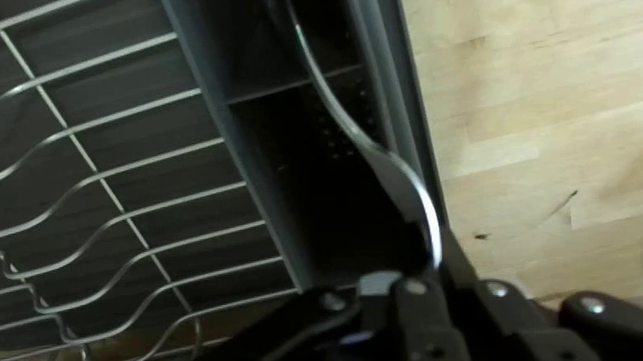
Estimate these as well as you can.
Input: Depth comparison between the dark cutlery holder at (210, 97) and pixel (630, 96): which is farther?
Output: It would be pixel (630, 96).
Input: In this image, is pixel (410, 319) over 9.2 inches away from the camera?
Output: No
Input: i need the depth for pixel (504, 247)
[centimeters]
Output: Maybe 43.5 centimeters.
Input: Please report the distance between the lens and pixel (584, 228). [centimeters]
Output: I'd say 42.5 centimeters.
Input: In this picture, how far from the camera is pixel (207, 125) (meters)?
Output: Looks like 0.314 meters.
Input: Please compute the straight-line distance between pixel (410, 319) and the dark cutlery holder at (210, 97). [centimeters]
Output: ~10.4 centimeters
